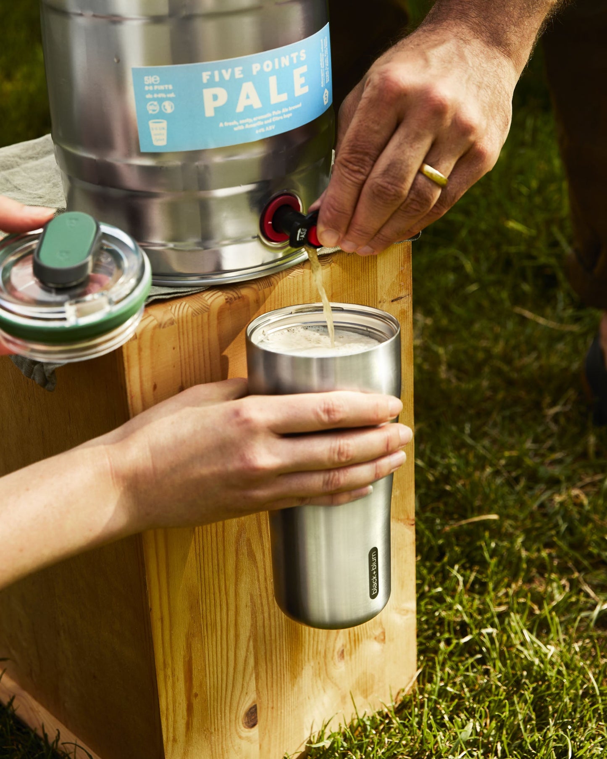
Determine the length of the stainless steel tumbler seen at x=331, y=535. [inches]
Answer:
A ruler laid along the stainless steel tumbler seen at x=331, y=535 would read about 7.6 inches.
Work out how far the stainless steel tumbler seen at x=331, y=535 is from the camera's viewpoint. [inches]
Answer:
The distance from the camera to the stainless steel tumbler seen at x=331, y=535 is 31.2 inches.
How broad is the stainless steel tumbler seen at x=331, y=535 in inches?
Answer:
The estimated width of the stainless steel tumbler seen at x=331, y=535 is 3.0 inches.
